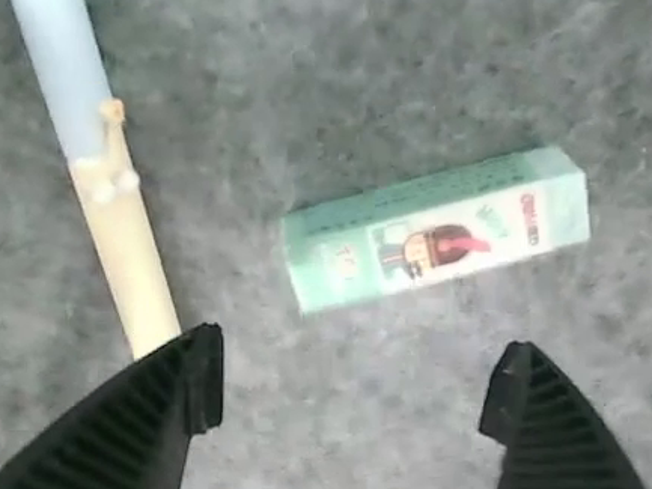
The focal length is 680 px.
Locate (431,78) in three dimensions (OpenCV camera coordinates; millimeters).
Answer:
(21, -33, 137)

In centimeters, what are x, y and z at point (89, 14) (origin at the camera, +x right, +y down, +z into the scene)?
(-4.5, -4.4, 12.8)

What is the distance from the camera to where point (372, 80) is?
0.447ft

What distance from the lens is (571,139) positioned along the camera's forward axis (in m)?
0.144

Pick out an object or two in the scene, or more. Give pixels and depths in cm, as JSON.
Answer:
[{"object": "small green box", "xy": [434, 229], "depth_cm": 14.0}, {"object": "white pen", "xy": [95, 163], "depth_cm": 13.3}]

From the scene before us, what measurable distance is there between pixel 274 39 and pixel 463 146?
45 mm

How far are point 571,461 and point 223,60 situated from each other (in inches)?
3.65

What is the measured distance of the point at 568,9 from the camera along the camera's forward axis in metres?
0.132

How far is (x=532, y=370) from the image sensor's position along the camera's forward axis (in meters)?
0.118

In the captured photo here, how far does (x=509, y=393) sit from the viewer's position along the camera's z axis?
115 millimetres

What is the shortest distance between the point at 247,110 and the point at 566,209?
2.64 inches

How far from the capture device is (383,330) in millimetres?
163

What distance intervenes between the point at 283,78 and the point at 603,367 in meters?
0.104

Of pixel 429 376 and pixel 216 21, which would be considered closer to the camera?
pixel 216 21

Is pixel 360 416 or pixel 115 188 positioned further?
pixel 360 416

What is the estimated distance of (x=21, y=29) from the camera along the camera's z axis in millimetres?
123

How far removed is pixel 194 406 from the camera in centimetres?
11.4
